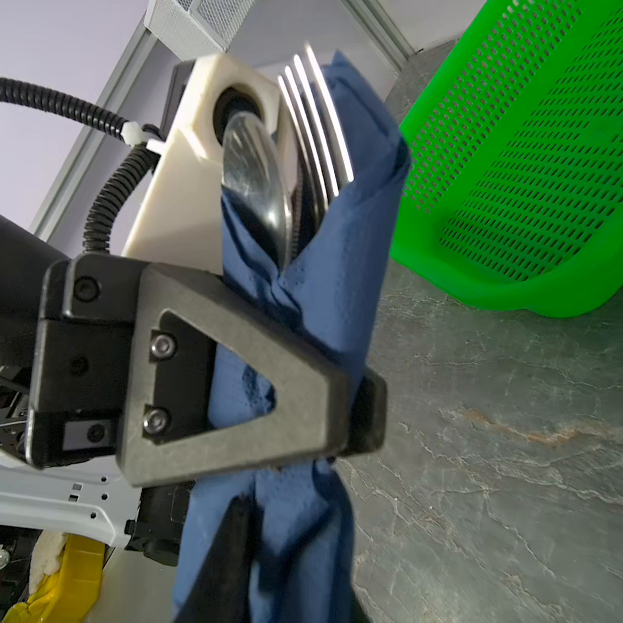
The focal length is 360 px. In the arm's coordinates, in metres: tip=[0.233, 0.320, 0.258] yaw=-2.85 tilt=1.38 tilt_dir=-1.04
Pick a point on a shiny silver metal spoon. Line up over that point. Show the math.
Shiny silver metal spoon: pixel (251, 173)
Going straight down, the gripper lands at: (607, 612)
Error right in the picture ≈ 0.043 m (measured in the arm's xy plane; from this camera angle, the point appears left of the landing spot)
Error up in the picture ≈ 0.061 m
Picture right, in the arm's axes = (cos(yaw), sin(yaw)) = (cos(-2.85), sin(-2.85)) = (-0.958, -0.287)
Picture up, in the arm's axes = (-sin(yaw), cos(yaw)) = (0.287, -0.958)
Move = error right · picture right + error up · picture up = 0.043 · (-0.958, -0.287) + 0.061 · (0.287, -0.958) = (-0.024, -0.071) m
New position = tip + move = (0.233, 0.320) + (-0.024, -0.071) = (0.209, 0.249) m
Length of the move = √((-0.024)² + (-0.071)²) = 0.075 m
Lined up already (within 0.02 m)? 0.075 ≥ 0.02, so no
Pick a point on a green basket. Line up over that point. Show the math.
Green basket: pixel (588, 112)
Going straight down, the gripper lands at: (607, 612)
Error right in the picture ≈ 0.182 m (measured in the arm's xy plane; from this camera angle, the point appears left of the landing spot)
Error up in the picture ≈ 0.327 m
Picture right, in the arm's axes = (cos(yaw), sin(yaw)) = (cos(-2.85), sin(-2.85)) = (-0.958, -0.287)
Picture up, in the arm's axes = (-sin(yaw), cos(yaw)) = (0.287, -0.958)
Move = error right · picture right + error up · picture up = 0.182 · (-0.958, -0.287) + 0.327 · (0.287, -0.958) = (-0.081, -0.365) m
New position = tip + move = (0.233, 0.320) + (-0.081, -0.365) = (0.152, -0.045) m
Length of the move = √((-0.081)² + (-0.365)²) = 0.374 m
Lined up already (within 0.02 m)? 0.374 ≥ 0.02, so no
